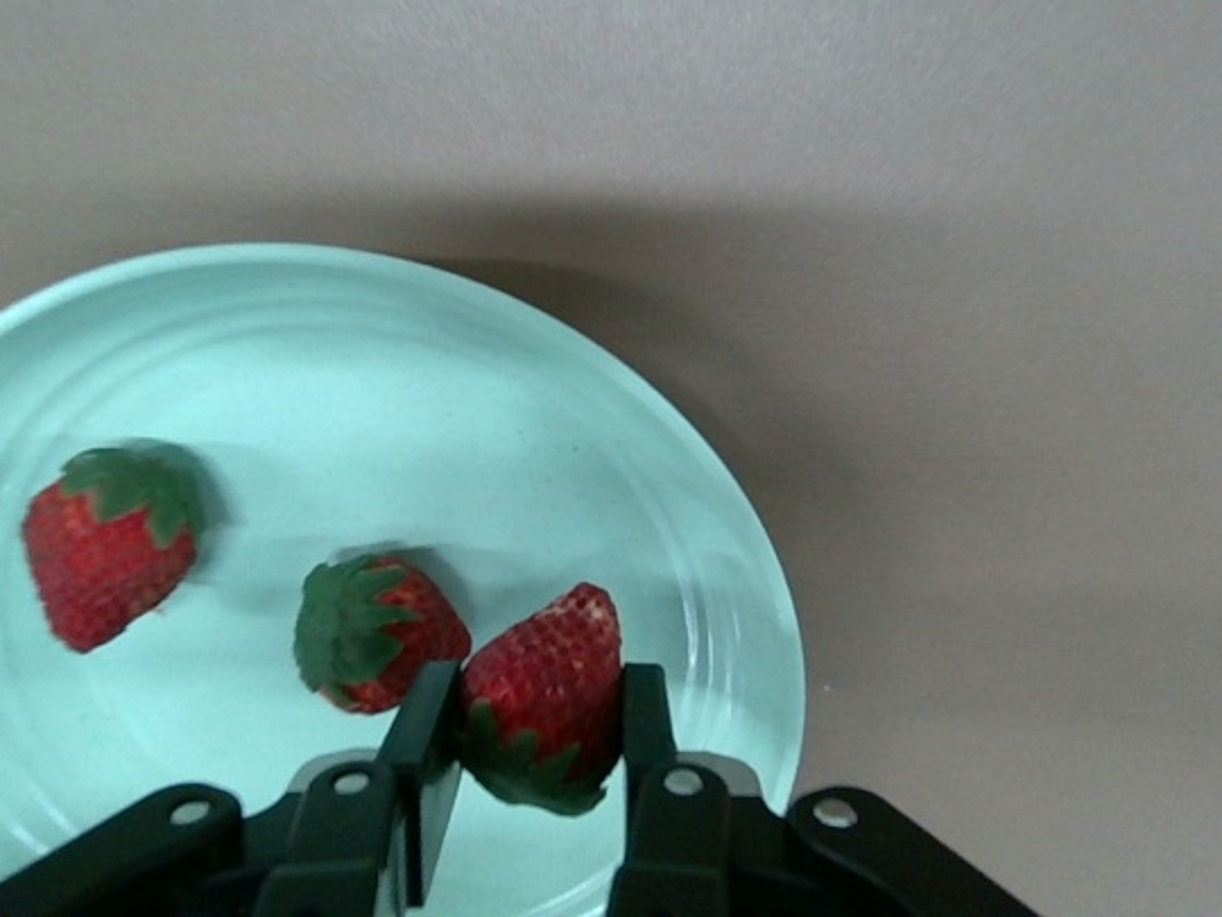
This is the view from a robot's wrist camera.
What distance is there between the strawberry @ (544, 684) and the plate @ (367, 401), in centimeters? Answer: roughly 7.2cm
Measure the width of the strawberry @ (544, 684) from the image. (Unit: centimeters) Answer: roughly 2.6cm
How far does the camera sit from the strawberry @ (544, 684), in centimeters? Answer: The strawberry @ (544, 684) sits about 14.1cm away.
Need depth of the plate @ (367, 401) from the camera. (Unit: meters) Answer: Its depth is about 0.182m.
